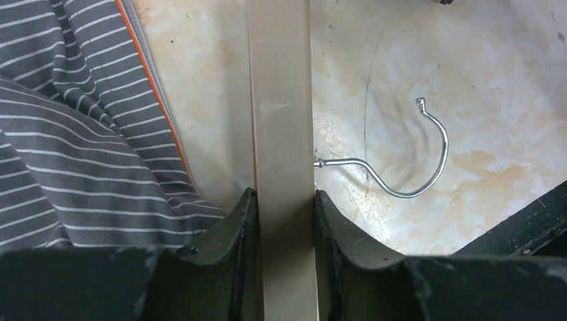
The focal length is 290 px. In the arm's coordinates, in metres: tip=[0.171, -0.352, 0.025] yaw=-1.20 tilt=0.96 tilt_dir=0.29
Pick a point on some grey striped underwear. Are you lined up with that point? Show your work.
Grey striped underwear: at (97, 190)
Spot straight below the gripper: (288, 198)
Gap right in the picture ≈ -0.089 m
Gap up in the picture ≈ 0.002 m
Picture right, in the arm's axes = (cos(yaw), sin(yaw)) = (cos(-1.20), sin(-1.20)) = (0.362, -0.932)
Picture up, in the arm's axes = (-sin(yaw), cos(yaw)) = (0.932, 0.362)
Move = gap right × picture right + gap up × picture up = -0.089 × (0.362, -0.932) + 0.002 × (0.932, 0.362) = (-0.030, 0.084) m
Target = tip + move = (0.171, -0.352) + (-0.030, 0.084) = (0.141, -0.268) m
Length of the move = √((-0.030)² + 0.084²) = 0.089 m
Lined up (within 0.02 m)? 0.089 ≥ 0.02, so no
